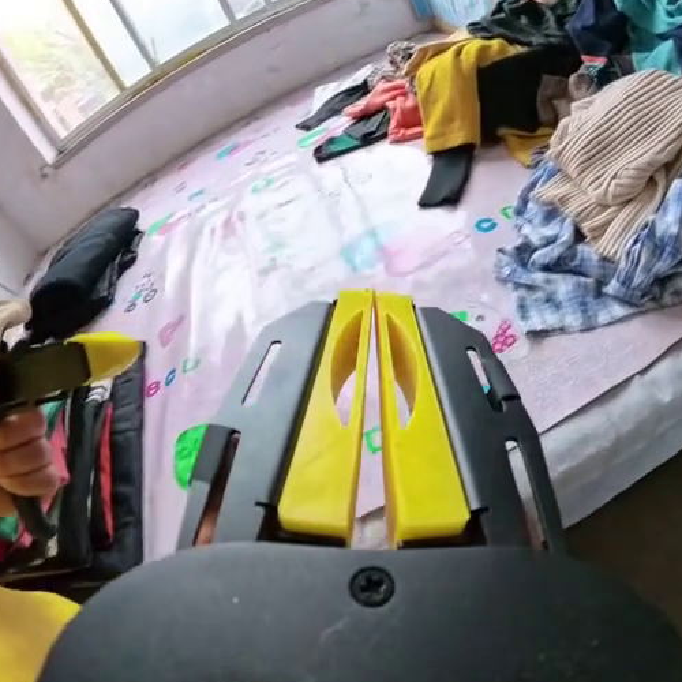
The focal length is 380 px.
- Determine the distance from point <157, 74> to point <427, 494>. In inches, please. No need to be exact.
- 85 inches
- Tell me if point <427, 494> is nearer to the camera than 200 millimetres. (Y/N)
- Y
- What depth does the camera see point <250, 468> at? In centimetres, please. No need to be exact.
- 7 centimetres
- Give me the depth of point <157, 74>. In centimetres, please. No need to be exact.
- 149 centimetres
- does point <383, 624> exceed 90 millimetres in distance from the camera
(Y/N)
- N
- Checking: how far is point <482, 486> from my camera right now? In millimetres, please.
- 67 millimetres
